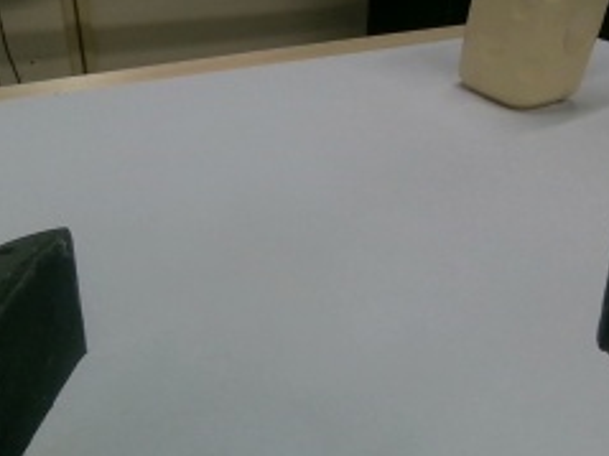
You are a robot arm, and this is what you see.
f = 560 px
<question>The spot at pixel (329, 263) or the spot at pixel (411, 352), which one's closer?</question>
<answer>the spot at pixel (411, 352)</answer>
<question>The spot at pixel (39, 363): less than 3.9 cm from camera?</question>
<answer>no</answer>
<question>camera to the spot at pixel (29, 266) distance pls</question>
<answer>7.5 cm</answer>
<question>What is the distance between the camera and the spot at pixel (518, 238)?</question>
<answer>29.6 cm</answer>
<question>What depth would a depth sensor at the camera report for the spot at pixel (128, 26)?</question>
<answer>147.4 cm</answer>
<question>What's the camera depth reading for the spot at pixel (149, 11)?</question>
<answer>148.3 cm</answer>
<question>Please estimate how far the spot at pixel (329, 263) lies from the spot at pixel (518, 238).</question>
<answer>10.5 cm</answer>
